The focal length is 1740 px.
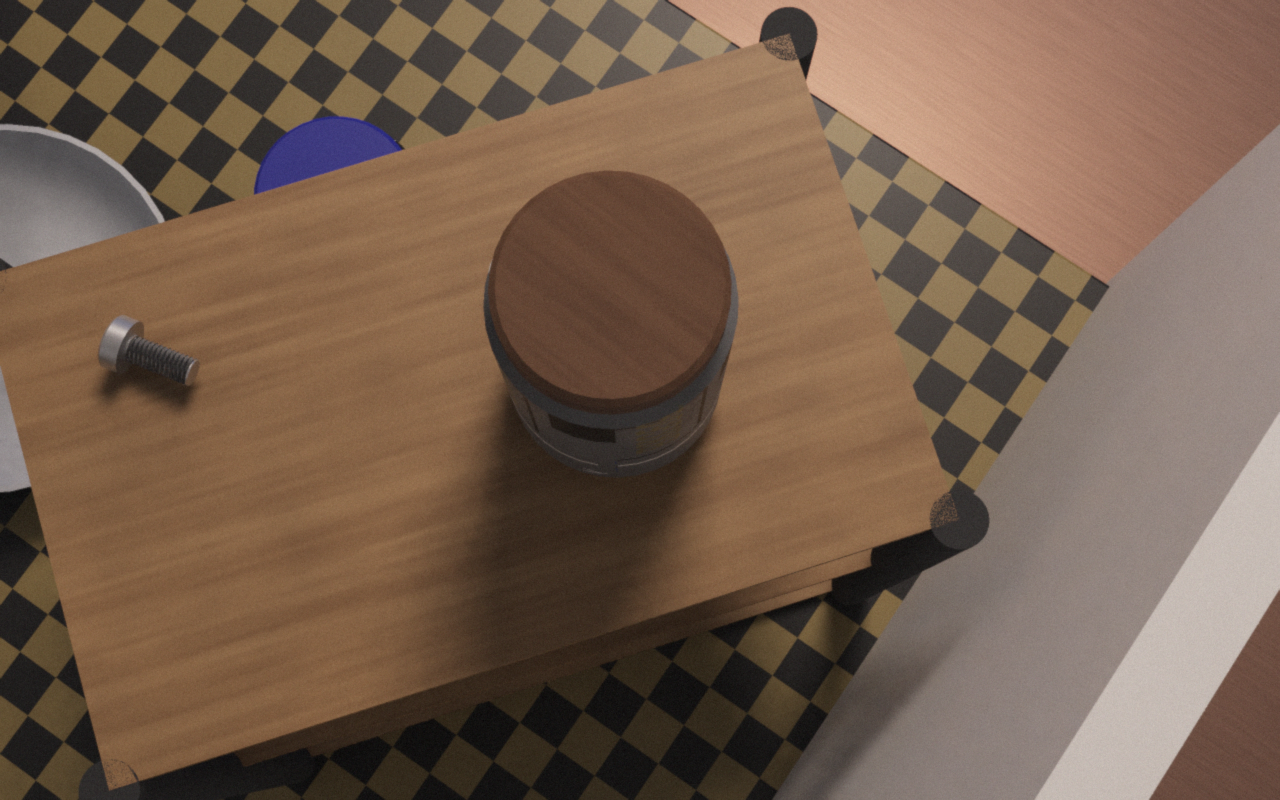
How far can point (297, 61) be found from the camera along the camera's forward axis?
94.2 centimetres

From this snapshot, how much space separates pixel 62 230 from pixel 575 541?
46.0 cm

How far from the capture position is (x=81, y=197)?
910mm

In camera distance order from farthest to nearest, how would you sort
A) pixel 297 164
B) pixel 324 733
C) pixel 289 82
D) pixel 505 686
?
1. pixel 289 82
2. pixel 505 686
3. pixel 297 164
4. pixel 324 733

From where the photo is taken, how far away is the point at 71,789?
87.4cm

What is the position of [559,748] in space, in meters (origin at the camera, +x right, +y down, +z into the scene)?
(-0.041, 0.176, 0.877)

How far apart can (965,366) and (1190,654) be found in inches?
21.44

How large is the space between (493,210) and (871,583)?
0.870 feet

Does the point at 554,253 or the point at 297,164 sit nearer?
the point at 554,253

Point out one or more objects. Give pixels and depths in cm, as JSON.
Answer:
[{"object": "bolt", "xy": [142, 352], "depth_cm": 58.2}]

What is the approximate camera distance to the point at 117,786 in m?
0.569

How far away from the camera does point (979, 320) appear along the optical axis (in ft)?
3.007

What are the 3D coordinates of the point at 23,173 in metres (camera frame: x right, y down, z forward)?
(-0.322, -0.118, 0.908)

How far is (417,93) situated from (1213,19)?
48.06 inches

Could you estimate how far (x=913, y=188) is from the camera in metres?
0.929

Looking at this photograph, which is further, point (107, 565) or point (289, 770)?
point (289, 770)

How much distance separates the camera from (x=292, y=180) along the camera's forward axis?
2.656ft

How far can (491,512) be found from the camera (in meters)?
0.585
